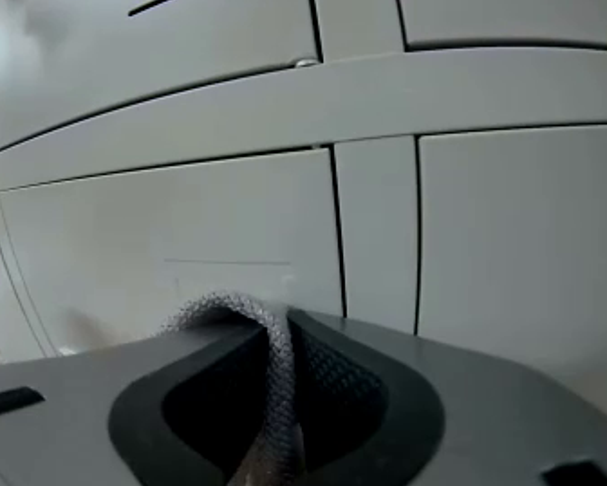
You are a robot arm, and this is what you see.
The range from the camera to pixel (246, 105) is 9.3 cm.
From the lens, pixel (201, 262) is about 12.5 cm away.
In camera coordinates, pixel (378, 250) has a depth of 10.7 cm.
